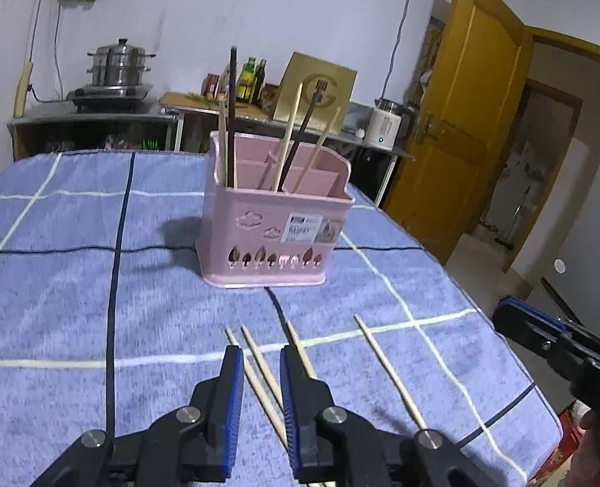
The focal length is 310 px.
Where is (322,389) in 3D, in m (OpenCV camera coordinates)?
(0.008, 0.045, 0.089)

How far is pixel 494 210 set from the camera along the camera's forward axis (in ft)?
10.909

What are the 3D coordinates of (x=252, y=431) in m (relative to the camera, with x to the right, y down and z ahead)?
(-0.032, 0.134, 0.193)

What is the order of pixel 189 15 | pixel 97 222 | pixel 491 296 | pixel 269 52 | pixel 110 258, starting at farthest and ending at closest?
pixel 491 296
pixel 269 52
pixel 189 15
pixel 97 222
pixel 110 258

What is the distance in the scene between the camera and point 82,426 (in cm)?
14.5

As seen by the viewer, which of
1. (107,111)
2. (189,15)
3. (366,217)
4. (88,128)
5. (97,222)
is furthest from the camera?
(189,15)

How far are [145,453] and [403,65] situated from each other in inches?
82.45

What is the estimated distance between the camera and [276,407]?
0.710 feet

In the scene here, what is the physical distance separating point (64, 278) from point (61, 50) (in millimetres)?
1623

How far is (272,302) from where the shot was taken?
316mm

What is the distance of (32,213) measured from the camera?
31.5cm

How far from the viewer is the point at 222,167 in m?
0.283

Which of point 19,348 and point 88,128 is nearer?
point 19,348

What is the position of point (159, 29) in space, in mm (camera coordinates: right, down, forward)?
(-658, -1109, 1181)

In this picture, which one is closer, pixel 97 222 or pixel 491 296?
pixel 97 222

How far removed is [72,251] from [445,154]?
5.997ft

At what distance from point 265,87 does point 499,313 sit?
1.609m

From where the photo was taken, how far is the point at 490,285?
2.328m

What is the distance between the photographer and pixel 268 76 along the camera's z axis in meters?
1.500

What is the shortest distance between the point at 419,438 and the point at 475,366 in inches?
13.01

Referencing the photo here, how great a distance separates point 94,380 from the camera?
7.02 inches

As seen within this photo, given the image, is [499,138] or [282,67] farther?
[499,138]

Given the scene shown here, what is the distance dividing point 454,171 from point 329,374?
1833 millimetres
